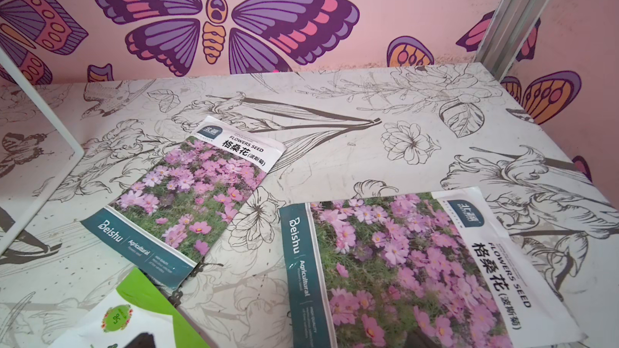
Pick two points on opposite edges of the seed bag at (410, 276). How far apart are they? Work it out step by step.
Actual size ~ 18.0 cm
Edges: (289, 291), (530, 262)
Apparent size = sqrt((530 - 289)**2 + (291 - 262)**2) = 243 px
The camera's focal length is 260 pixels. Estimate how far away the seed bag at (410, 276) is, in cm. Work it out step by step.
Distance from the camera = focal length * actual size / apparent size = 260 * 18.0 / 243 = 19.3 cm
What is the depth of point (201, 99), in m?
0.351
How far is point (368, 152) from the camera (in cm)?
26.7
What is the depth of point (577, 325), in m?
0.163
